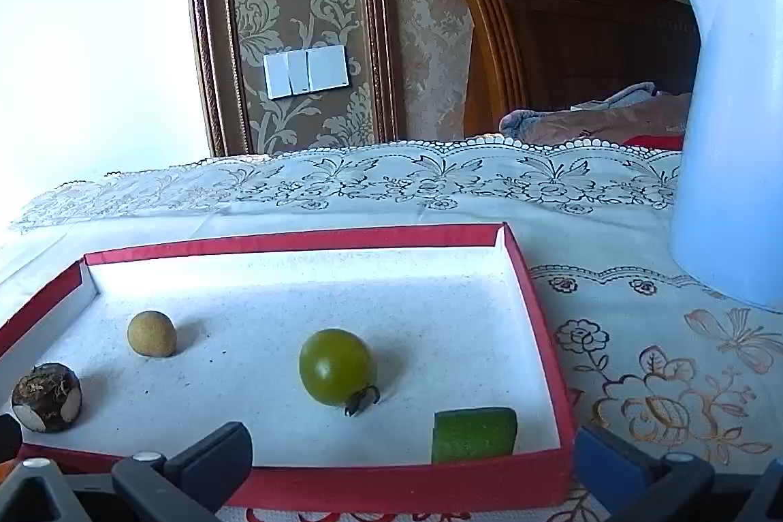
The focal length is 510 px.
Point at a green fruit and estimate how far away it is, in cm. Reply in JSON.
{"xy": [334, 359], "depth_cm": 21.3}
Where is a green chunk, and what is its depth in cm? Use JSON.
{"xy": [482, 433], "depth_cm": 16.8}
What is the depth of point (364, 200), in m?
0.473
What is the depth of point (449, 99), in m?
1.189
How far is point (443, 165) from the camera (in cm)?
55.1
